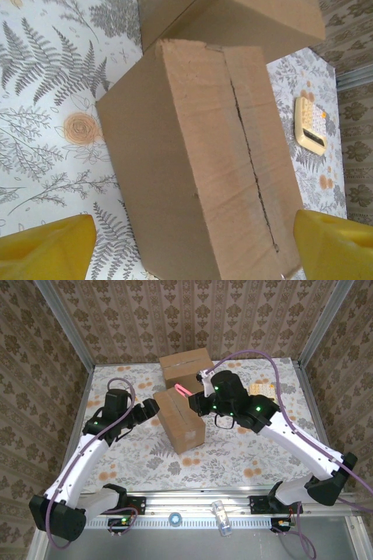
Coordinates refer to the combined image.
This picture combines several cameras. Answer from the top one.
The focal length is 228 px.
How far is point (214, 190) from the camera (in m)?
0.174
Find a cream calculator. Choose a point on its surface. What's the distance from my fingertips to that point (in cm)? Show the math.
Where the fingertips would meet: at (192, 223), depth: about 9.4 cm
Cream calculator: at (310, 125), depth: about 57.0 cm
Forward = object depth - fingertip depth = 57.0 - 9.4 = 47.6 cm
Right of the fingertips: about 30.6 cm
Down from the fingertips: about -7.3 cm
Total distance = sqrt(forward^2 + right^2 + down^2) = sqrt(47.6^2 + 30.6^2 + (-7.3)^2) = 57.1 cm
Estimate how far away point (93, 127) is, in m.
0.289
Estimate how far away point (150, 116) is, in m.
0.193
